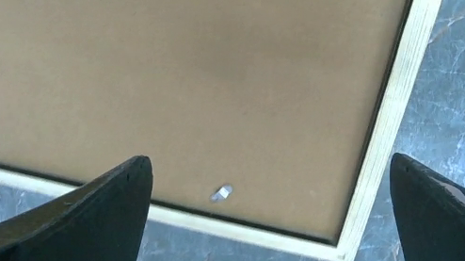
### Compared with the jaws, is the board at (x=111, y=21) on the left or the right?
left

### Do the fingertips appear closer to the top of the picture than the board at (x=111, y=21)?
No.

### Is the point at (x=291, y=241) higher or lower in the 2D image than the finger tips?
In the 2D image, the point at (x=291, y=241) appears lower than the finger tips.

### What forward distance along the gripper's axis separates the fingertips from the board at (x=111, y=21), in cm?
15.7 cm ahead.

